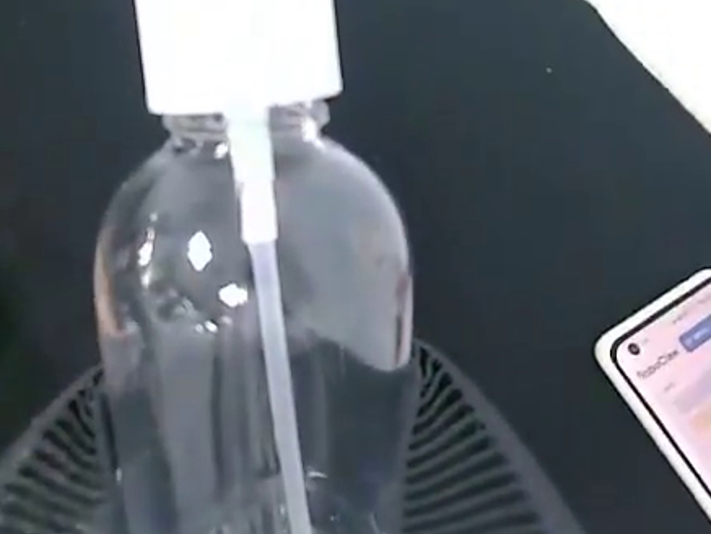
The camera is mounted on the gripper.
distance camera the spot at (23, 393)
Options: 0.34 metres | 0.24 metres
Answer: 0.24 metres
distance camera the spot at (630, 295)
Options: 0.32 metres | 0.47 metres
Answer: 0.32 metres
distance camera the spot at (443, 417)
Options: 0.21 metres | 0.11 metres
Answer: 0.11 metres
distance camera the spot at (59, 227)
Options: 0.52 metres | 1.04 metres | 0.26 metres | 0.13 metres
Answer: 0.26 metres
